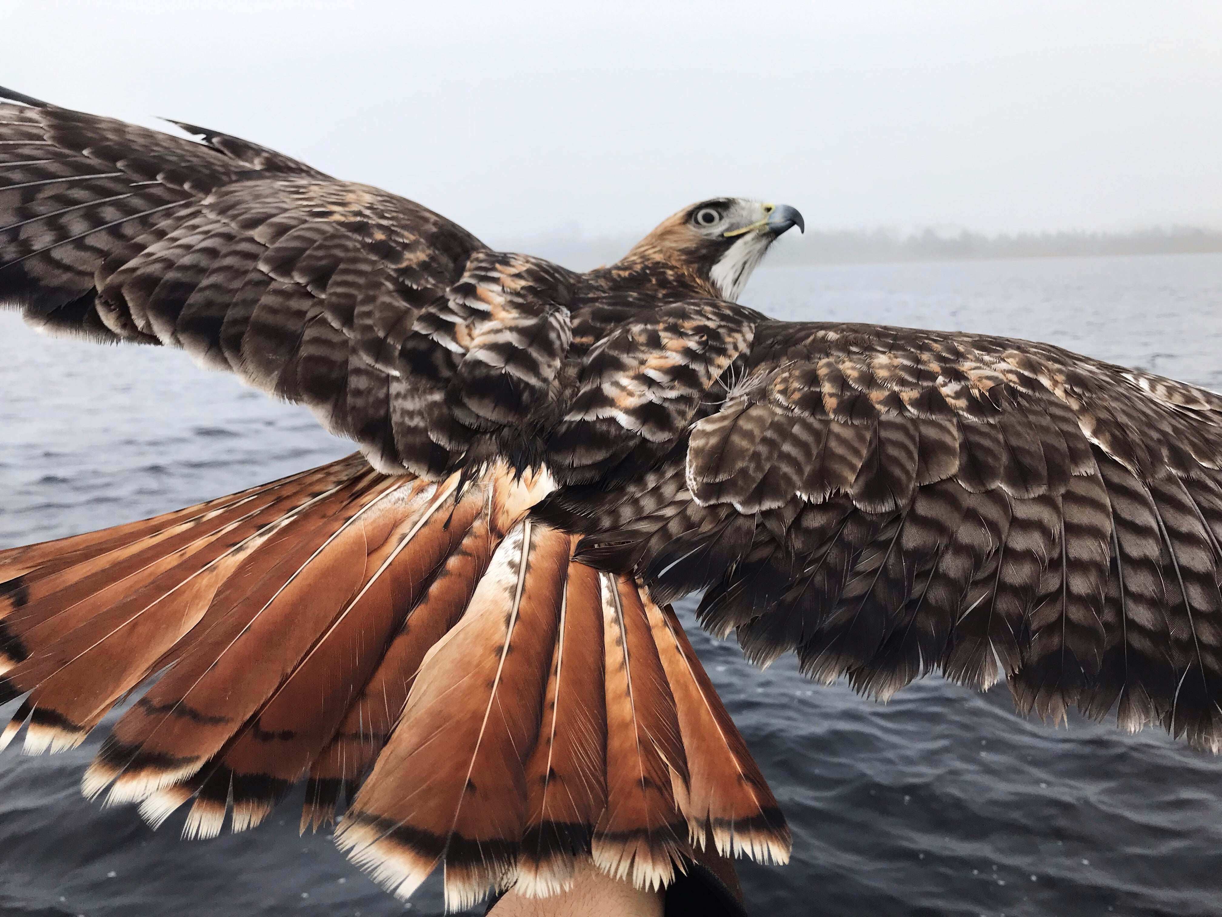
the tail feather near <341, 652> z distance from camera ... 403 mm
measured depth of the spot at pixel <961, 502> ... 404 mm
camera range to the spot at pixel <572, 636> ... 410 mm
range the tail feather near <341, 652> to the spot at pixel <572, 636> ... 107 mm
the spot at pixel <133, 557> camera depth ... 453 mm
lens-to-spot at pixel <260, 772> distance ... 377 mm
